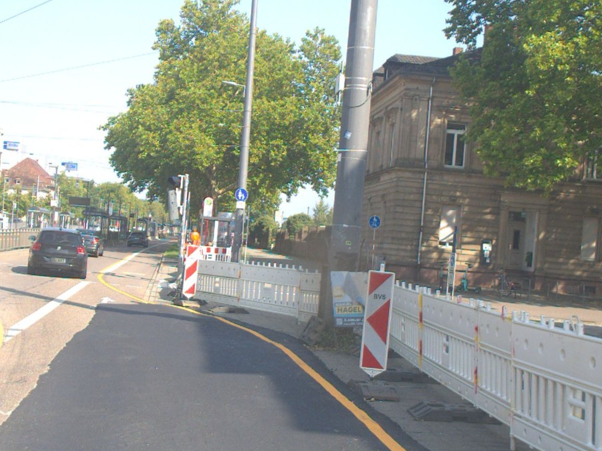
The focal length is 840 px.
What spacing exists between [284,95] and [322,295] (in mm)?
46863

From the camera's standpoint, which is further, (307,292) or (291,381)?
(307,292)

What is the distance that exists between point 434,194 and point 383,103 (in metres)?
7.11

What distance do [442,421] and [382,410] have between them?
73cm

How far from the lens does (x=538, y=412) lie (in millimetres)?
6647

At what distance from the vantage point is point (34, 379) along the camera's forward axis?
8.99 meters

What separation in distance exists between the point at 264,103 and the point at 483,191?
20.6 m

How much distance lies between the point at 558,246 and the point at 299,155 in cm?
2609

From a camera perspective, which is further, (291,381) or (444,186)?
(444,186)

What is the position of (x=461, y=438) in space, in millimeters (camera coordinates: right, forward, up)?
(1374, 7256, -1742)

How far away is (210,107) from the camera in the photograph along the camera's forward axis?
180ft

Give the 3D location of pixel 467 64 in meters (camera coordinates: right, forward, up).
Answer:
(8.48, 43.83, 7.86)

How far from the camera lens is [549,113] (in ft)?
104

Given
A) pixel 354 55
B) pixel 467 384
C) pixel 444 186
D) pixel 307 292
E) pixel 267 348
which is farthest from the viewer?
pixel 444 186

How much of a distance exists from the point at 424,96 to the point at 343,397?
35.2m

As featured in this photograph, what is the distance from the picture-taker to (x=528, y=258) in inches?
1711

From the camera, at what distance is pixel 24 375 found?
9.01 metres

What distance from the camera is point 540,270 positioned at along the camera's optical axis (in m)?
42.6

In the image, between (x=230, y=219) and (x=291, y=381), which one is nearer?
(x=291, y=381)

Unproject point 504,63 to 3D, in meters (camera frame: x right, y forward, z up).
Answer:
(8.67, 36.57, 6.57)

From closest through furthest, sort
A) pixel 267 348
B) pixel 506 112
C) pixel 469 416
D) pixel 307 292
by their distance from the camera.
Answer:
pixel 469 416 → pixel 267 348 → pixel 307 292 → pixel 506 112

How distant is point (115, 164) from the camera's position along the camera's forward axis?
57227 mm

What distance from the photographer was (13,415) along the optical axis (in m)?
7.24
